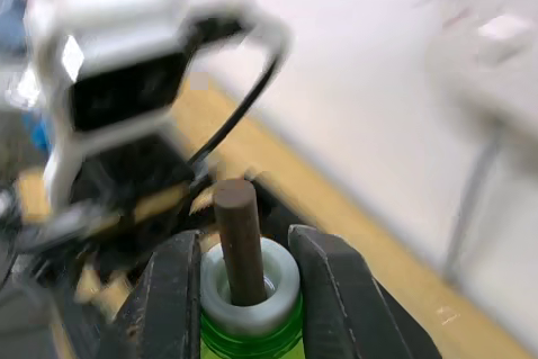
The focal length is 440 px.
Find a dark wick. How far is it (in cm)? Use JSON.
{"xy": [240, 240], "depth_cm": 8.1}
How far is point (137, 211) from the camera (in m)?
0.157
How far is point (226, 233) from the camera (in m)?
0.081
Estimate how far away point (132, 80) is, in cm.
13.8
